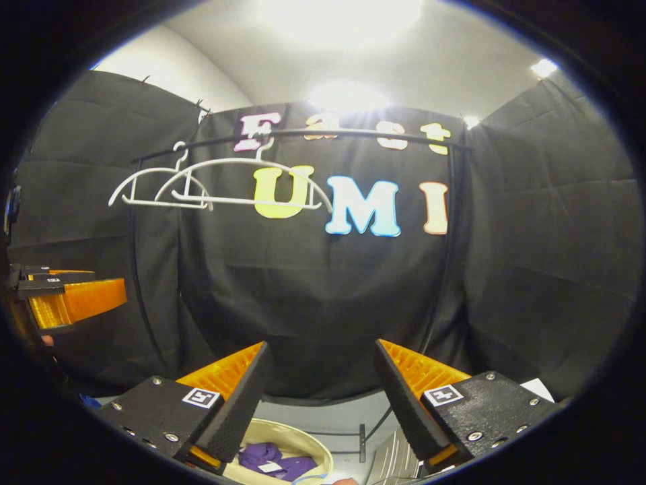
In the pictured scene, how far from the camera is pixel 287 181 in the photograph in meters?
1.057

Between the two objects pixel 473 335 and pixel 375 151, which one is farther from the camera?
pixel 375 151

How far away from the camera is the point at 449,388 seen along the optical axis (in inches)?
2.41

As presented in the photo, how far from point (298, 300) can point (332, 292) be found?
0.163m

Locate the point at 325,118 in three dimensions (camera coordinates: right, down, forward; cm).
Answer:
(1.4, -84.2, 110.8)

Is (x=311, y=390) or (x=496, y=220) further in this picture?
(x=311, y=390)

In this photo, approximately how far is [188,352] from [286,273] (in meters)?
0.901

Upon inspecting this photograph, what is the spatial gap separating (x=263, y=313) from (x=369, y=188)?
0.845m

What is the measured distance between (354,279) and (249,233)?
0.554 metres

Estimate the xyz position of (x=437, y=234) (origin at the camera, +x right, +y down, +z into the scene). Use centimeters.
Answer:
(54.6, -4.4, 93.7)

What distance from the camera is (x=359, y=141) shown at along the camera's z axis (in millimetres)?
1056

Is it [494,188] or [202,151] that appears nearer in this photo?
[494,188]

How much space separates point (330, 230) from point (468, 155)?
38.18 inches

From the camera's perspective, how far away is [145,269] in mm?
806

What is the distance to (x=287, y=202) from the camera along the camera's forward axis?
104.7cm

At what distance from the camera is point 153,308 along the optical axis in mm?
824

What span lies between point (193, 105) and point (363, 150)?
128.4 cm

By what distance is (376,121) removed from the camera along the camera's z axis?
3.522 feet

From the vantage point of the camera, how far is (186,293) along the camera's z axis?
3.278 feet

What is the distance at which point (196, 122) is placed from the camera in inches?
44.28

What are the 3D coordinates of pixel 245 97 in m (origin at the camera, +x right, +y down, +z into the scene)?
(-1.068, -2.282, 2.211)
